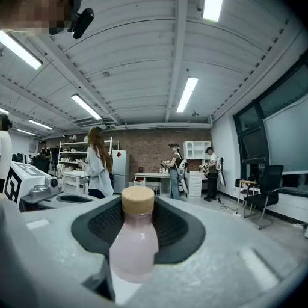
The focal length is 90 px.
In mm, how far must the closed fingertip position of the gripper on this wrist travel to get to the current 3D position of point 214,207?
2583

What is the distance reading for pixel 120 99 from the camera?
222.6 centimetres

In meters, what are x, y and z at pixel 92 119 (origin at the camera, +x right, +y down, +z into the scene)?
(-2.234, -1.287, 2.758)

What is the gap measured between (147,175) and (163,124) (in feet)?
6.045

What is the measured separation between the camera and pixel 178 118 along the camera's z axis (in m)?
3.490

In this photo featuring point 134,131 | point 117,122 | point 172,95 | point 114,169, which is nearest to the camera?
point 172,95

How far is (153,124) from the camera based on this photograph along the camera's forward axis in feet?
10.422

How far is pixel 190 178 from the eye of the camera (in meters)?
2.637

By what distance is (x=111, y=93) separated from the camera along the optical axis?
1.941 m

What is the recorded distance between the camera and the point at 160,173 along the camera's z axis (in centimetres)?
320.8

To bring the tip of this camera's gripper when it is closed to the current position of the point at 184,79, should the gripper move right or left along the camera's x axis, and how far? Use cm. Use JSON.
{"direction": "right", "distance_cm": 73.0}

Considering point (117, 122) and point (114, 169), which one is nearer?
point (114, 169)

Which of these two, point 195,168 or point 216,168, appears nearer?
point 216,168

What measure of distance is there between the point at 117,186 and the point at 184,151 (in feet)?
8.619

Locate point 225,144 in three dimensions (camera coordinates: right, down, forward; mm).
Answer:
(2352, -293, 2661)

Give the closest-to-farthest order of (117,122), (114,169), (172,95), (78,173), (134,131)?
1. (78,173)
2. (172,95)
3. (114,169)
4. (117,122)
5. (134,131)

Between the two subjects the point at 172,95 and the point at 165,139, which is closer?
the point at 172,95

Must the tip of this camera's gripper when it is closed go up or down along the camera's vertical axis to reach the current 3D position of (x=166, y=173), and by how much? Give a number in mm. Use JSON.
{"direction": "down", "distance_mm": 619}

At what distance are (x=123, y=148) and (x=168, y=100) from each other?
8.001ft

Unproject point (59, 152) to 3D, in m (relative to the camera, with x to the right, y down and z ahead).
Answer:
(-4.305, -0.054, 2.906)

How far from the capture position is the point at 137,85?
180.7cm

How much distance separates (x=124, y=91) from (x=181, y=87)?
1.414 metres

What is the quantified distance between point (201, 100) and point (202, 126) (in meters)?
1.121

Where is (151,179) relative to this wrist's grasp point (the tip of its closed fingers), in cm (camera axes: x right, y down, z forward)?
(-6.6, 87.1, 311.9)

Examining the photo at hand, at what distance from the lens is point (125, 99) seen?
225.5 centimetres

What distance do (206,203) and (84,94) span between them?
433.1 centimetres

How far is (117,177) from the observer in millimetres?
2846
